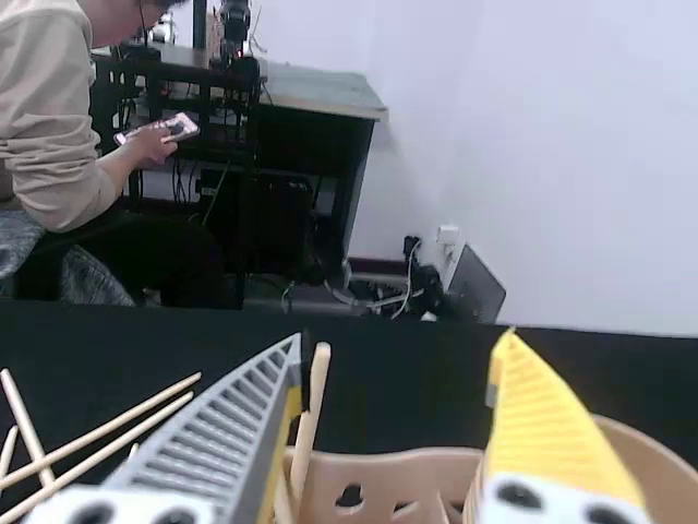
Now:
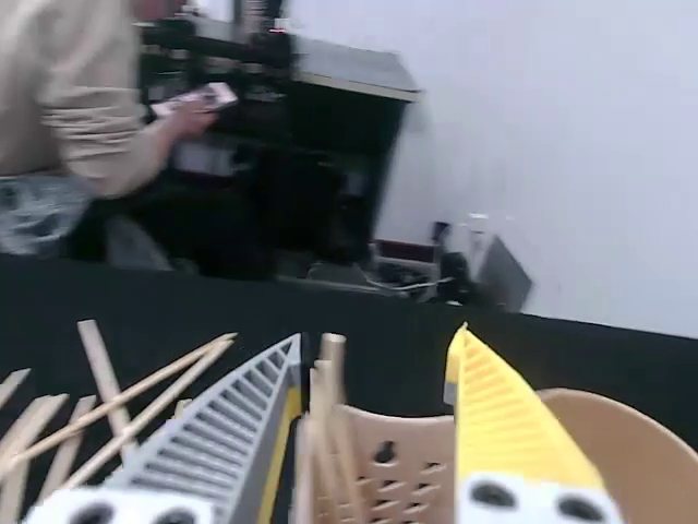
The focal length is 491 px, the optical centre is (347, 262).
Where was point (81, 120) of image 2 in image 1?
[31, 150]
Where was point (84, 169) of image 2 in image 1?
[35, 202]
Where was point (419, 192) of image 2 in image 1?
[389, 209]
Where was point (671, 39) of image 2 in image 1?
[626, 52]
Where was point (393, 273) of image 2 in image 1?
[366, 290]
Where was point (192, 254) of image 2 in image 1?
[157, 284]
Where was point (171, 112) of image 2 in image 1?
[129, 140]
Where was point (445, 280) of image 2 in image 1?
[418, 293]
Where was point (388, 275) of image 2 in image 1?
[361, 293]
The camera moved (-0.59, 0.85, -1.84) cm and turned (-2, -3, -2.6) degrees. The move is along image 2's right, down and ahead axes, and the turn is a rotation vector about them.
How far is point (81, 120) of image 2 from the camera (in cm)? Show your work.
In image 1: (31, 150)
Lens distortion: small
Corrected for the turn = (31, 150) rotated by (2, 3, 2.6) degrees = (69, 122)
Disparity in x = 69 − 81 = -12 px
Pixels from centre = 69 − 347 = -278 px
Depth = (focal length × move right − pixels from centre × move ahead) ÷ disparity = (491 × (-0.59) − (-278) × (-1.84)) ÷ (-12) = (-289.69 − 511.52) ÷ (-12) = -801.21 ÷ (-12) = 66.8 cm
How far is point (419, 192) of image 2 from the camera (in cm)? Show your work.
In image 1: (389, 209)
Lens distortion: small
Corrected for the turn = (389, 209) rotated by (2, 3, 2.6) degrees = (418, 194)
Disparity in y = 194 − 192 = 2 px, too small to triangulate
Depth ≈ 174.1 cm
